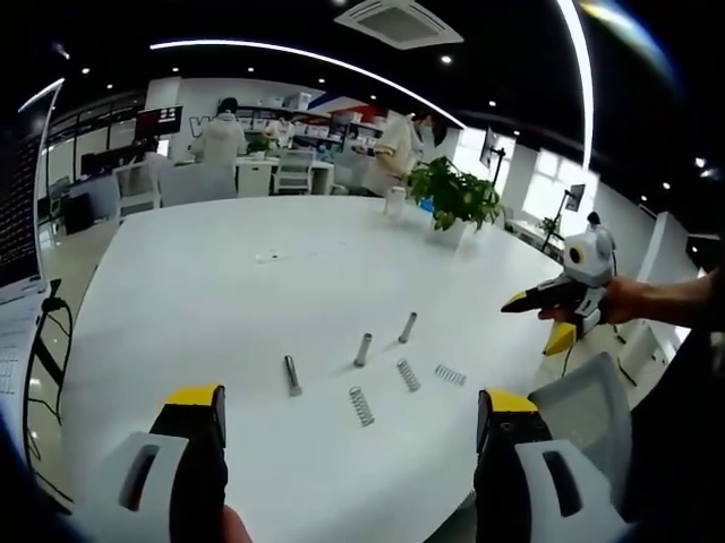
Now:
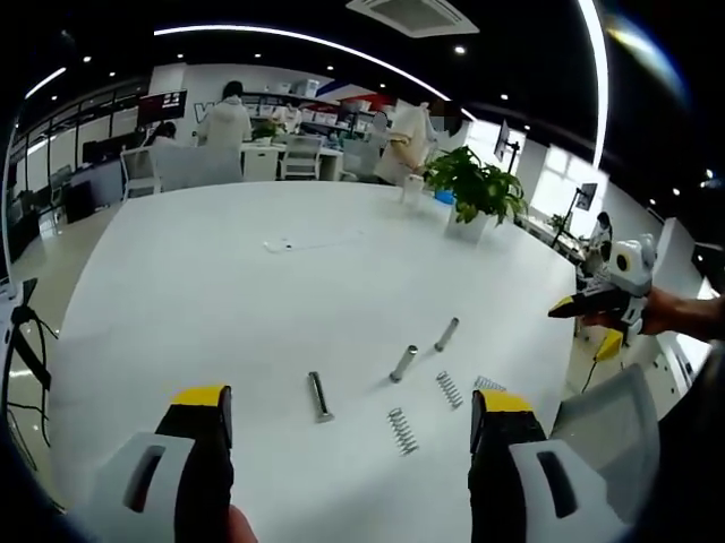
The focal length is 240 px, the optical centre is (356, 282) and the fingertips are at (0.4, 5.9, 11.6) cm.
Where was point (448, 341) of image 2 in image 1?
[409, 333]
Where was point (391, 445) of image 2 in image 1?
[351, 418]
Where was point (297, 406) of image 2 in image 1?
[274, 384]
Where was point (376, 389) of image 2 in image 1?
[341, 372]
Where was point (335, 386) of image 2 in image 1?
[305, 367]
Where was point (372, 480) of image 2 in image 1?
[332, 445]
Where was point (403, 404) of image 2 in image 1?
[363, 384]
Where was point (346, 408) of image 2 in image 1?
[314, 386]
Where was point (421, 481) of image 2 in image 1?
[376, 448]
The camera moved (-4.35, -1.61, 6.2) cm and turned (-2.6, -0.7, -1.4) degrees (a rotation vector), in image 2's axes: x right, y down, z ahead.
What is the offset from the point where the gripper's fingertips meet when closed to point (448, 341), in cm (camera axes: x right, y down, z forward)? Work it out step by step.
Same point in image 1: (409, 333)
Lens distortion: too large to triangulate
Estimated depth: about 32.3 cm
Right of the camera: about 13.3 cm
Down from the camera: about 8.5 cm
From the fingertips = (right, down, depth) - fingertips = (13.3, 8.5, 32.3) - (0.4, 5.9, 11.6) = (12.9, 2.6, 20.7) cm
Between the fingers? no
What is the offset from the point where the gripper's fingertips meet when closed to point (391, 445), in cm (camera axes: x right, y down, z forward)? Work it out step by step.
Same point in image 1: (351, 418)
Lens distortion: too large to triangulate
Estimated depth: about 20.3 cm
Right of the camera: about 3.6 cm
Down from the camera: about 16.7 cm
From the fingertips = (right, down, depth) - fingertips = (3.6, 16.7, 20.3) - (0.4, 5.9, 11.6) = (3.2, 10.8, 8.7) cm
Between the fingers? no
